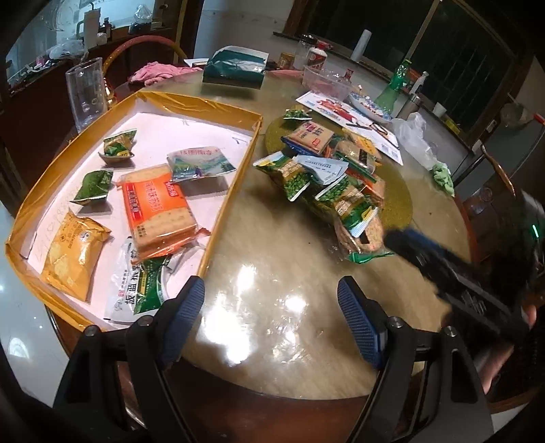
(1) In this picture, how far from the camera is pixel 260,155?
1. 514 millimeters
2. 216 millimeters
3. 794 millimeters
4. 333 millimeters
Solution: 4
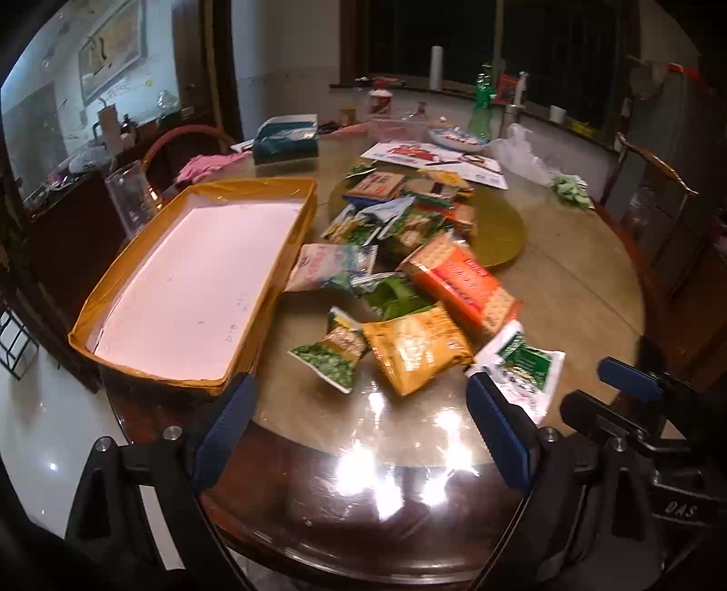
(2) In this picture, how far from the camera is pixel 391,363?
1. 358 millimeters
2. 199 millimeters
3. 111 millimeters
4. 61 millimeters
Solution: 2
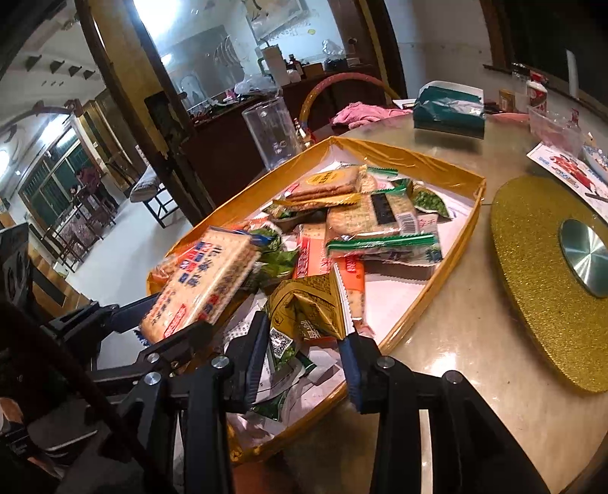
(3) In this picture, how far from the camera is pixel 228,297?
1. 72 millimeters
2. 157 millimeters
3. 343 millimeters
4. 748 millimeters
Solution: 2
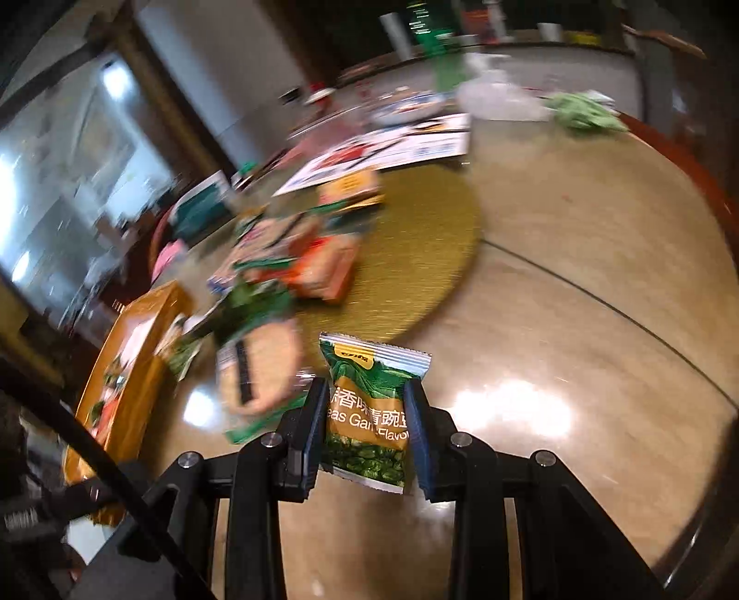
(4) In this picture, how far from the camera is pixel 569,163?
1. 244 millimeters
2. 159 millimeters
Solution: 1
